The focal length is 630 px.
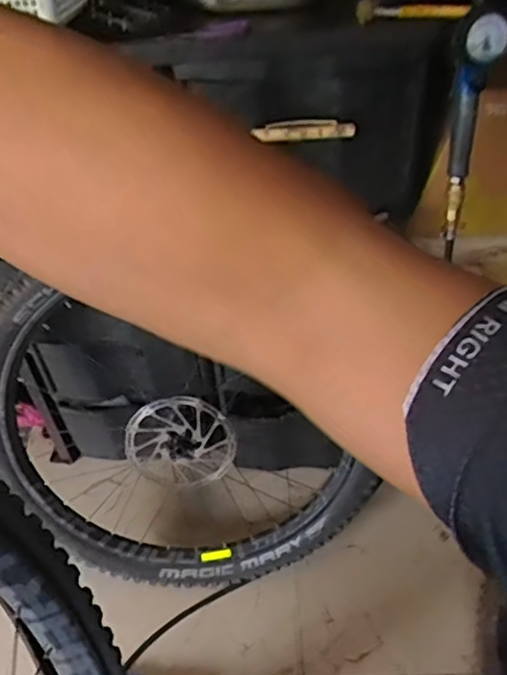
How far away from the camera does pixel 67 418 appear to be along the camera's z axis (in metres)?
1.314

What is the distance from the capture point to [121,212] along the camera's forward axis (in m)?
0.193

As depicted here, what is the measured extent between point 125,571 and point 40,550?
26.18 inches

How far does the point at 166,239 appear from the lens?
0.645ft

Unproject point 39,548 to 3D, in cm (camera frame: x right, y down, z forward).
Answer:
(-18.1, 17.8, 51.5)

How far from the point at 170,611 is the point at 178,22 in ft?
3.182

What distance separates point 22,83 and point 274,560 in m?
1.065

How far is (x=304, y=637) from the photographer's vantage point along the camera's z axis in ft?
3.676

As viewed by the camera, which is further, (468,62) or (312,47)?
(312,47)

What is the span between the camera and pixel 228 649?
108.9cm

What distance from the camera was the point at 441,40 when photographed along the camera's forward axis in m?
0.770

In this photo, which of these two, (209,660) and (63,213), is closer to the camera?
(63,213)

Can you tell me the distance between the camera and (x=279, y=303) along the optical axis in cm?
20.6

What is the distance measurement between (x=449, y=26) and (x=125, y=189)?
697 millimetres

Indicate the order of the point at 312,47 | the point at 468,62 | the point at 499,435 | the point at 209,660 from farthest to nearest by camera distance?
the point at 209,660 > the point at 312,47 > the point at 468,62 > the point at 499,435

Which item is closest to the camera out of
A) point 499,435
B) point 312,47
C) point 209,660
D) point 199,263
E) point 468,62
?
point 499,435

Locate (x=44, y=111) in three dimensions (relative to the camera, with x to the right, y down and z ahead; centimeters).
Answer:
(-5.9, -6.4, 18.4)

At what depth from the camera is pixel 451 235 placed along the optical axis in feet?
2.900

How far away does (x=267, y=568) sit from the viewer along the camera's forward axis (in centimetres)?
113.0

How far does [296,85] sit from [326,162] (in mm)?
123

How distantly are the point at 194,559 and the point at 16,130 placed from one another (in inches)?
41.62

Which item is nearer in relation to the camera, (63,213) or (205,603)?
(63,213)

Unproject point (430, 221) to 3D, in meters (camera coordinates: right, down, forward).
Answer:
(0.270, -0.175, 0.991)
